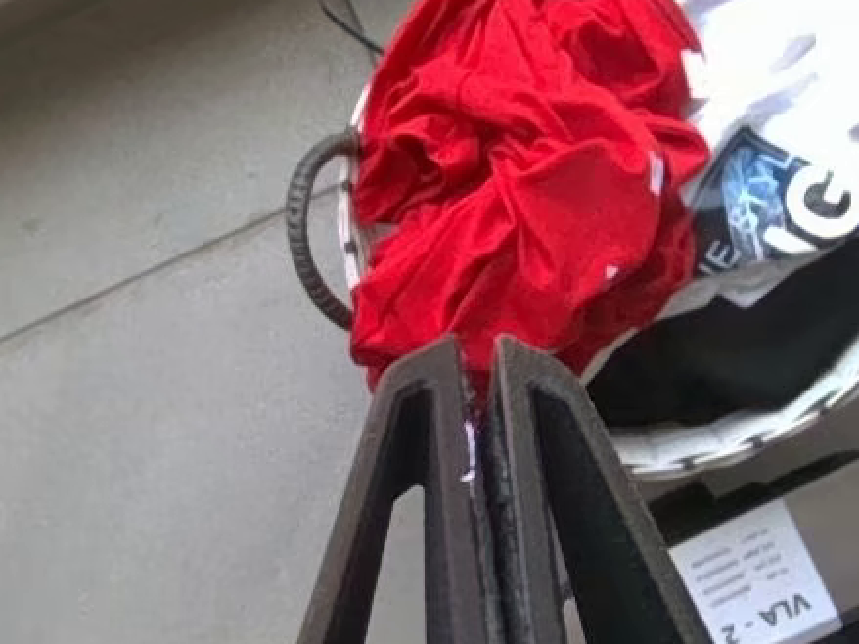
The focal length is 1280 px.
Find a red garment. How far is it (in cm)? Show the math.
Location: (529, 145)
Edges: (357, 174), (706, 151)
Apparent size = √((706 − 357)² + (174 − 151)²) = 350 px
Actual size ≈ 21.1 cm
Distance = focal length × actual size / apparent size = 1280 × 21.1 / 350 = 77.2 cm
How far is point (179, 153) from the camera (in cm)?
120.7
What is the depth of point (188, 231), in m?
1.210
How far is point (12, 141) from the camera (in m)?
1.220
